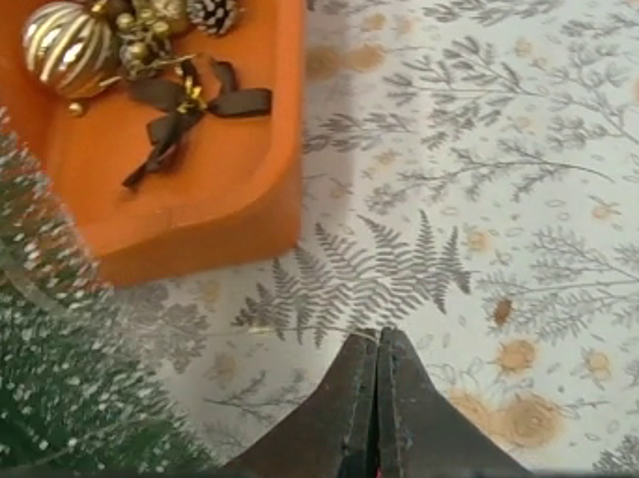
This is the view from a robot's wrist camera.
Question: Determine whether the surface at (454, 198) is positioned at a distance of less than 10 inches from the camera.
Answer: no

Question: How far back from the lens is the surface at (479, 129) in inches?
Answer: 19.6 inches

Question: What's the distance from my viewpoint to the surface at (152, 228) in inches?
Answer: 15.8 inches

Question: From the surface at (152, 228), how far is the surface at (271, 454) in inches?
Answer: 12.9 inches

